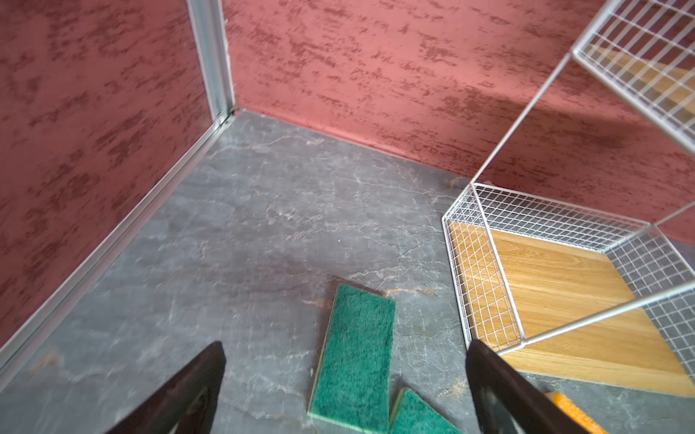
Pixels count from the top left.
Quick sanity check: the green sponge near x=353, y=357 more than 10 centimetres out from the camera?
Yes

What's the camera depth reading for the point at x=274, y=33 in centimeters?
39.8 centimetres

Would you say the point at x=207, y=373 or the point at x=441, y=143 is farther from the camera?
The point at x=441, y=143

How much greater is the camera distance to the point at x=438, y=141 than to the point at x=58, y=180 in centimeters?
22.1 centimetres

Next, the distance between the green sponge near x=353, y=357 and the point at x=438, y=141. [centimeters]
39.6 centimetres

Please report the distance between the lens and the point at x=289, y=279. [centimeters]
29.3 centimetres

